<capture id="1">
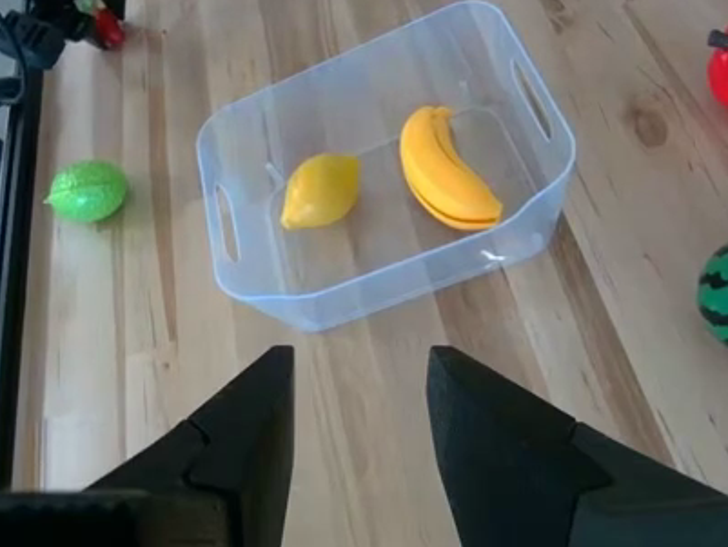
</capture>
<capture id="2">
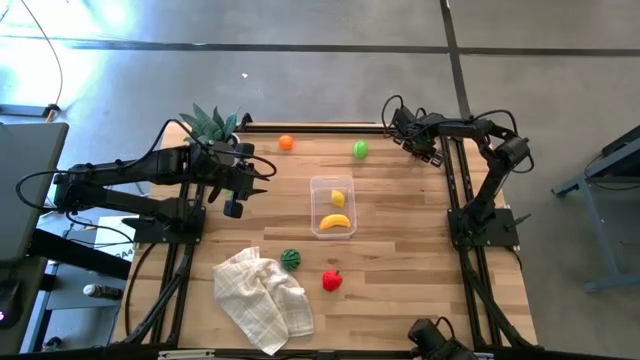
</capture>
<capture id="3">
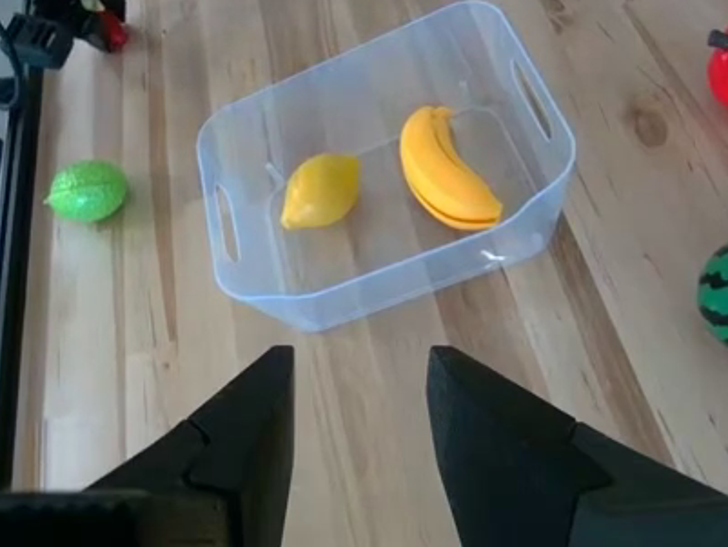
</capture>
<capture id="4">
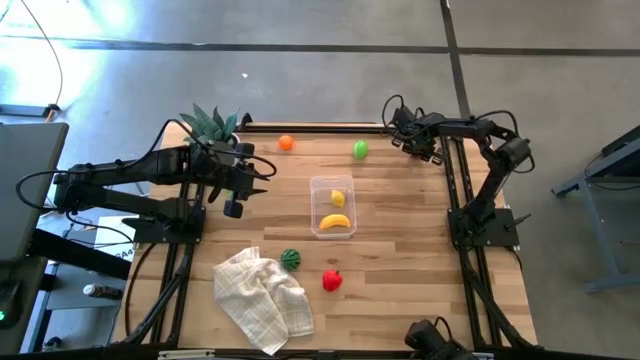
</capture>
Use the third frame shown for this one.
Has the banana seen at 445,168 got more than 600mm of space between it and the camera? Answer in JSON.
{"value": false}
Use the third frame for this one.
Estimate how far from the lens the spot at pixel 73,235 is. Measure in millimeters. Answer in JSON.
{"value_mm": 461}
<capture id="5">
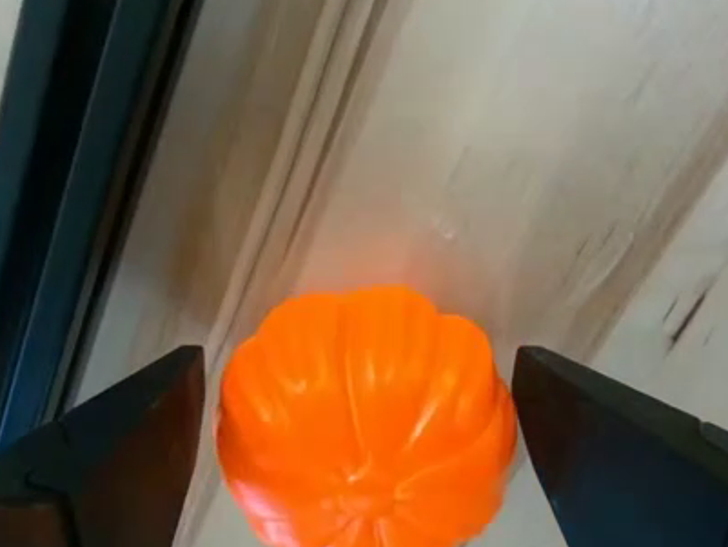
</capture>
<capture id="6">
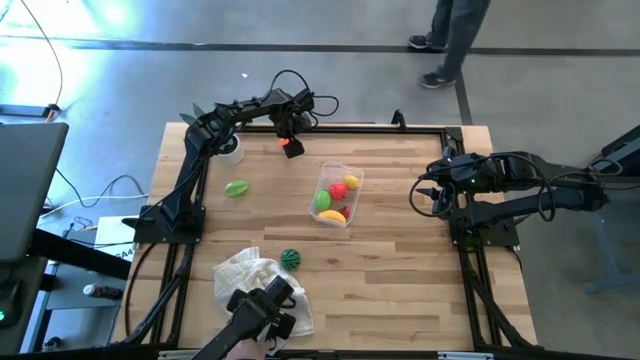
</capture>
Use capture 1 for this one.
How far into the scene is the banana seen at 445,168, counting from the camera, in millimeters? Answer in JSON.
{"value_mm": 346}
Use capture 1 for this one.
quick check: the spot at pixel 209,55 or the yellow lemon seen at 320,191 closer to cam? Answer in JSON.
{"value": "yellow lemon seen at 320,191"}
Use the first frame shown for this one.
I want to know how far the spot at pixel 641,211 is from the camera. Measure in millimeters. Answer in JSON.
{"value_mm": 343}
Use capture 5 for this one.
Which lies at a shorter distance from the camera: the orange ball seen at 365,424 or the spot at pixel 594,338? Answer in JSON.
{"value": "orange ball seen at 365,424"}
